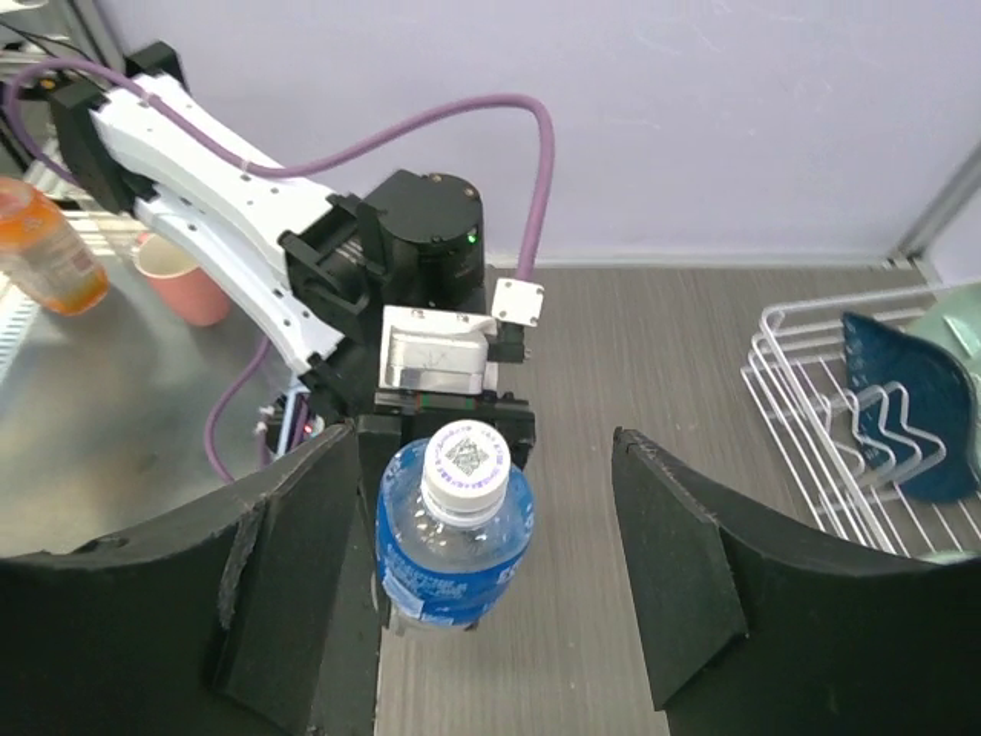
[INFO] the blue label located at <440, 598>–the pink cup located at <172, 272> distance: 61.2 cm
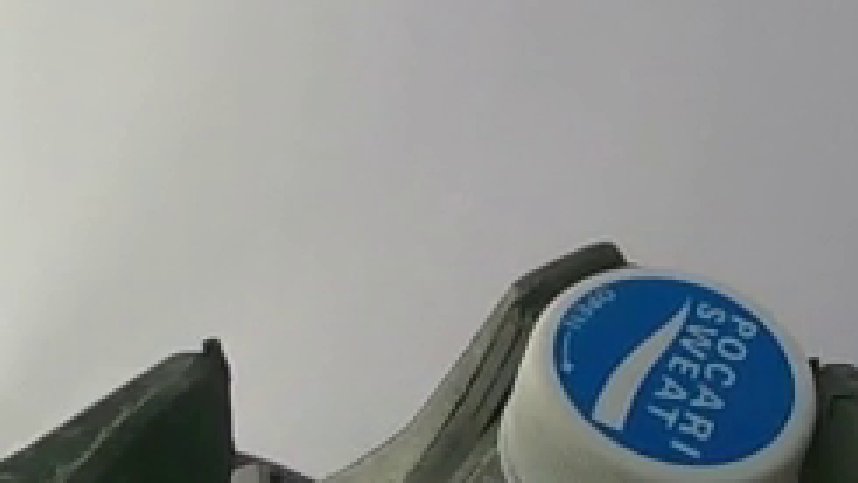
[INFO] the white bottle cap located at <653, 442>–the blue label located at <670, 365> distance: 1.0 cm
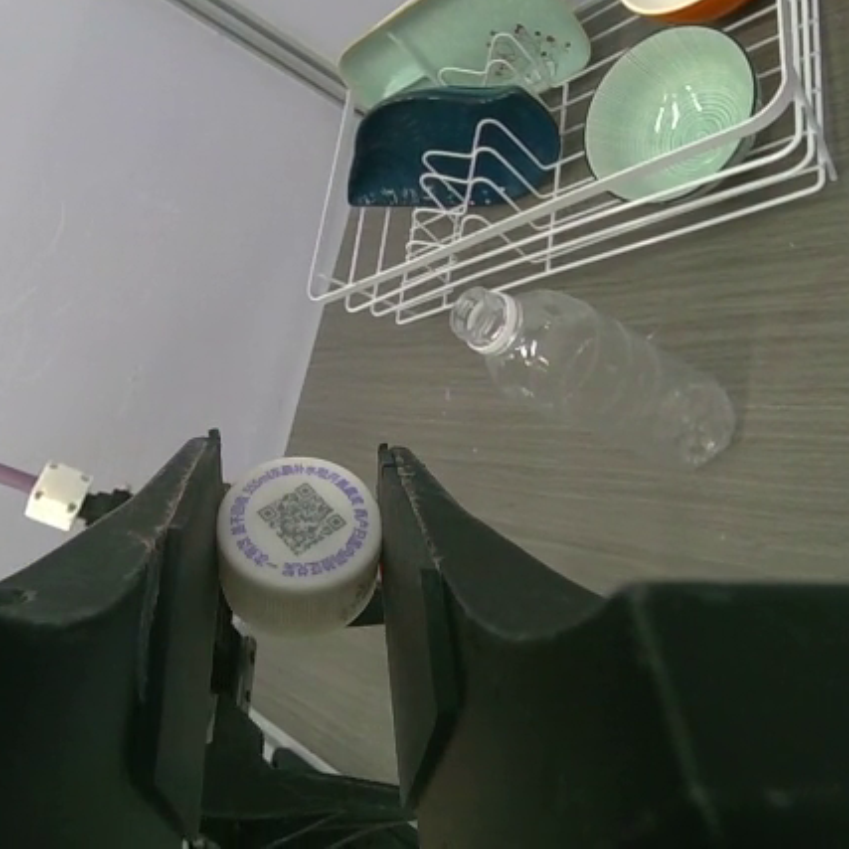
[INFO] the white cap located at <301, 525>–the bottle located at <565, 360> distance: 29.2 cm
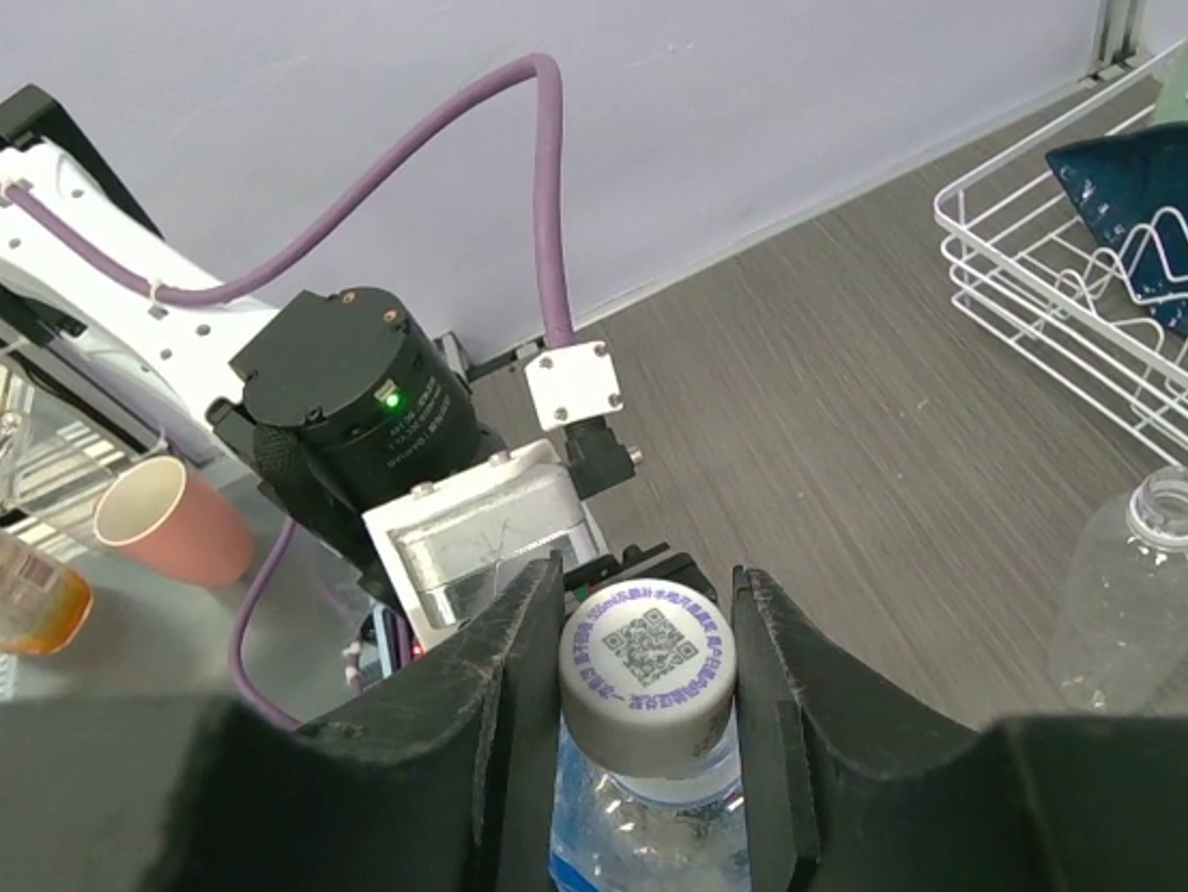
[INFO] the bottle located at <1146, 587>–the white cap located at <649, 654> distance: 31.8 cm
